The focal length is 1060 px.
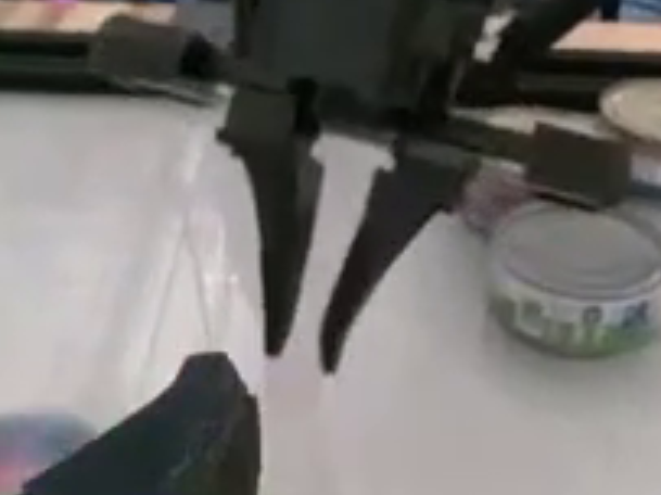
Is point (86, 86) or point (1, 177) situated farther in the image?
point (86, 86)

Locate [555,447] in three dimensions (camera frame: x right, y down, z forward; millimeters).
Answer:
(90, 80, 419)

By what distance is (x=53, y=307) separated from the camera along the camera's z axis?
0.50 meters

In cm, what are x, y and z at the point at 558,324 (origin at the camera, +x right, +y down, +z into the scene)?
(10.0, 3.3, 45.7)

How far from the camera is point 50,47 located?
745 mm

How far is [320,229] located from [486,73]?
0.655ft

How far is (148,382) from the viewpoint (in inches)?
17.83

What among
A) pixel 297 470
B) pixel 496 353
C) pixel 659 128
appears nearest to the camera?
pixel 297 470

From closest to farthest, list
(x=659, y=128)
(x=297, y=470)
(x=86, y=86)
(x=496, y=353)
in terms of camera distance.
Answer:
(x=297, y=470)
(x=496, y=353)
(x=659, y=128)
(x=86, y=86)

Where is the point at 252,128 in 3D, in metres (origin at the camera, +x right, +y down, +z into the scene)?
(-0.024, -0.038, 0.340)

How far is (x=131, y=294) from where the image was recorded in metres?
0.51

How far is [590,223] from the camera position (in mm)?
495

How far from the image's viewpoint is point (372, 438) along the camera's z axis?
0.42 meters

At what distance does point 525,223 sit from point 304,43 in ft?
0.72

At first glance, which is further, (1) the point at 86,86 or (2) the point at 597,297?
(1) the point at 86,86

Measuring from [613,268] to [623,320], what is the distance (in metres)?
0.02

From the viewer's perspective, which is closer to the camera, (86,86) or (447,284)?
(447,284)

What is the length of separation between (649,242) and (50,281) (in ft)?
0.94

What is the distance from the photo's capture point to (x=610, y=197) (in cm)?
33.1

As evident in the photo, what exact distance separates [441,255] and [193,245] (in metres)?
0.13

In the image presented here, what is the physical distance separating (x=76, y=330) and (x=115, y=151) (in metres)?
0.18

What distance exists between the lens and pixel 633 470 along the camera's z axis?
16.05 inches

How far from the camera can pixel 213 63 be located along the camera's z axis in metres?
0.35
